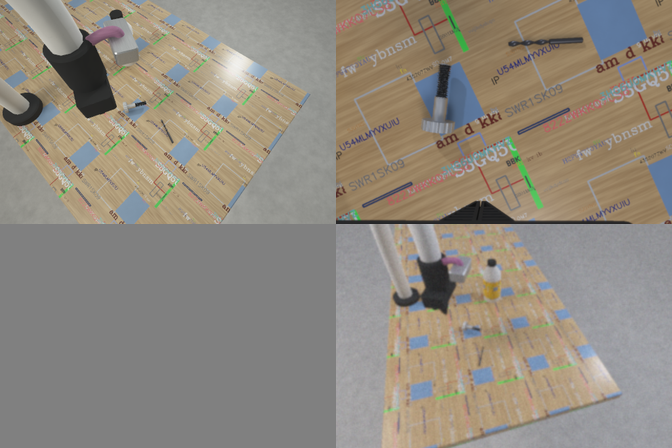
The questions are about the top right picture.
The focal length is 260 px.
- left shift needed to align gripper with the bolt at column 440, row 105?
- yes
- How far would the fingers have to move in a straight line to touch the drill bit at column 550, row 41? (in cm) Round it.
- 16 centimetres
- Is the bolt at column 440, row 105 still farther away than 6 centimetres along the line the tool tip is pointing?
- yes
